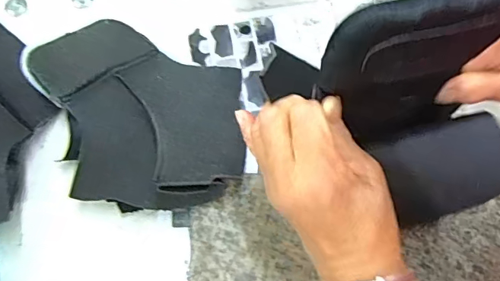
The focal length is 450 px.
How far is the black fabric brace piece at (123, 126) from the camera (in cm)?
39.7
